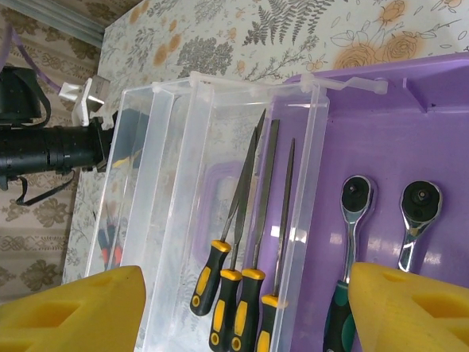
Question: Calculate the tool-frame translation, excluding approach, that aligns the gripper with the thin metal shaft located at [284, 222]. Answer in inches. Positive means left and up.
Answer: -1.1, -2.4

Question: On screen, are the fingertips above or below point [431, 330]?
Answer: above

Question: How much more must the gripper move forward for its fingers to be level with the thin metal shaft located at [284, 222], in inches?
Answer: 4.4

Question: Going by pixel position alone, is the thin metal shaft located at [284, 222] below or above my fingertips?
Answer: above

